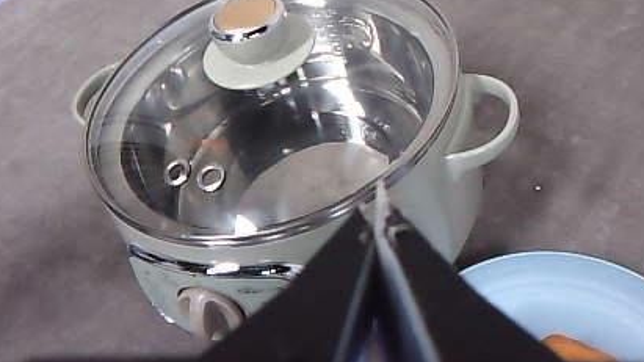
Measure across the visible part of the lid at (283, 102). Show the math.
Physical size ≈ 23.1 cm
Endpoints: (98, 189), (447, 26)
Apparent size = √((447 − 98)² + (189 − 26)²) = 385 px
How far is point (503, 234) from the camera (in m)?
0.49
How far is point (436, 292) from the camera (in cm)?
9.5
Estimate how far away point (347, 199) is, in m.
0.37
